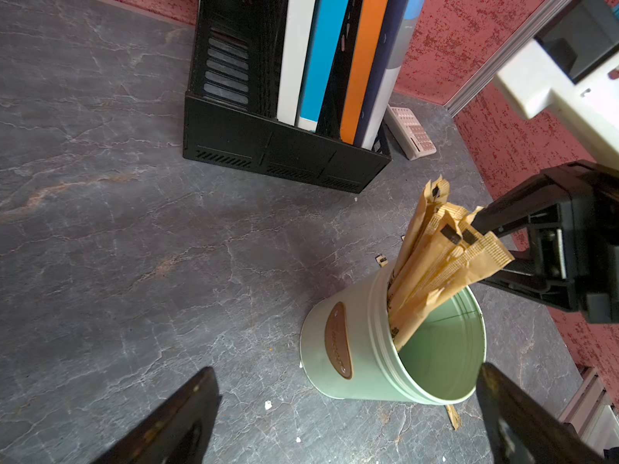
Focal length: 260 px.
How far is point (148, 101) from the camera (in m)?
0.314
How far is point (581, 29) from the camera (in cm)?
12.1
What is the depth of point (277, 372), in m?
0.268
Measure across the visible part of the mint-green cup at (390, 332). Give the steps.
Real span ~ 17.6 cm
Edges: (303, 327), (485, 338)
Span in pixels = sqrt((485 - 303)**2 + (338 - 327)**2) = 182 px
